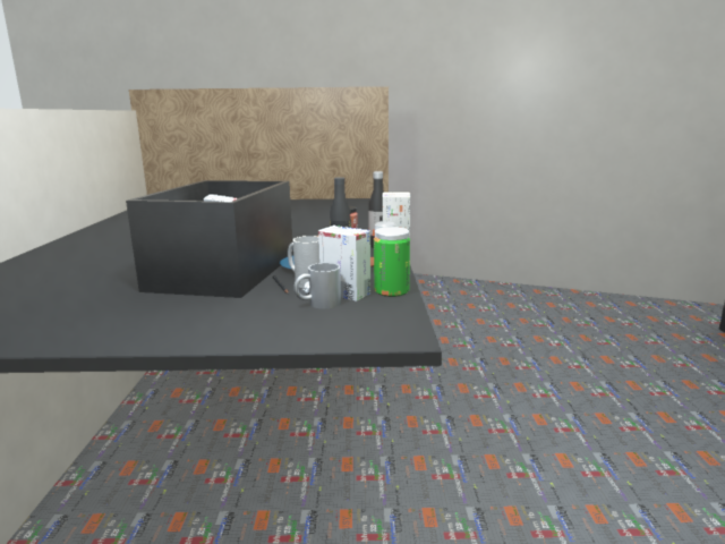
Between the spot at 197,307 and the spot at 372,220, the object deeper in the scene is the spot at 372,220.
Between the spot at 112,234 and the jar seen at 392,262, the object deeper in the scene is the spot at 112,234.
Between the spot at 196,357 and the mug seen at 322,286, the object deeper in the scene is the mug seen at 322,286.
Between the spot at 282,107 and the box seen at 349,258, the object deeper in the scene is the spot at 282,107.
